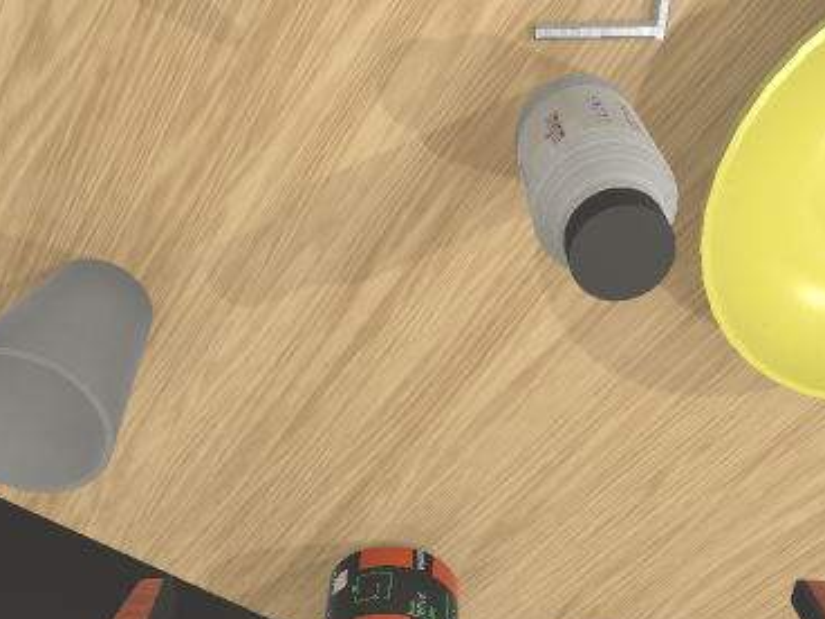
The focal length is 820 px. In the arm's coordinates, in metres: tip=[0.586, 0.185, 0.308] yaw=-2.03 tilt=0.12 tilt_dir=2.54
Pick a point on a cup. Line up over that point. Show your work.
Cup: pixel (34, 404)
Where the gripper would land: (457, 153)
Offset right in the image ≈ -0.176 m
Offset up in the image ≈ -0.088 m
Image right, in the arm's axes = (cos(yaw), sin(yaw)) = (cos(-2.03), sin(-2.03)) = (-0.443, -0.896)
Image up, in the arm's axes = (-sin(yaw), cos(yaw)) = (0.896, -0.443)
Move = offset right × image right + offset up × image up = -0.176 × (-0.443, -0.896) + (-0.088) × (0.896, -0.443) = (-0.001, 0.197) m
Target = tip + move = (0.586, 0.185) + (-0.001, 0.197) = (0.585, 0.382) m
Distance to move = √((-0.001)² + 0.197²) = 0.197 m
Lined up to begin with (within 0.02 m)? 0.197 ≥ 0.02, so no
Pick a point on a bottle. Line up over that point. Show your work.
Bottle: pixel (597, 187)
Where the gripper would land: (457, 153)
Offset right in the image ≈ 0.039 m
Offset up in the image ≈ 0.021 m (measured parallel to the ground, though from here the point appears below the landing spot)
Image right, in the arm's axes = (cos(yaw), sin(yaw)) = (cos(-2.03), sin(-2.03)) = (-0.443, -0.896)
Image up, in the arm's axes = (-sin(yaw), cos(yaw)) = (0.896, -0.443)
Move = offset right × image right + offset up × image up = 0.039 × (-0.443, -0.896) + 0.021 × (0.896, -0.443) = (0.002, -0.044) m
Target = tip + move = (0.586, 0.185) + (0.002, -0.044) = (0.588, 0.141) m
Distance to move = √(0.002² + (-0.044)²) = 0.044 m
Lined up to begin with (within 0.02 m)? 0.044 ≥ 0.02, so no
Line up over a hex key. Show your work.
Hex key: pixel (608, 28)
Where the gripper would land: (457, 153)
Offset right in the image ≈ 0.052 m
Offset up in the image ≈ 0.047 m
Image right, in the arm's axes = (cos(yaw), sin(yaw)) = (cos(-2.03), sin(-2.03)) = (-0.443, -0.896)
Image up, in the arm's axes = (-sin(yaw), cos(yaw)) = (0.896, -0.443)
Move = offset right × image right + offset up × image up = 0.052 × (-0.443, -0.896) + 0.047 × (0.896, -0.443) = (0.019, -0.067) m
Target = tip + move = (0.586, 0.185) + (0.019, -0.067) = (0.605, 0.118) m
Distance to move = √(0.019² + (-0.067)²) = 0.070 m
Lined up to begin with (within 0.02 m)? 0.070 ≥ 0.02, so no
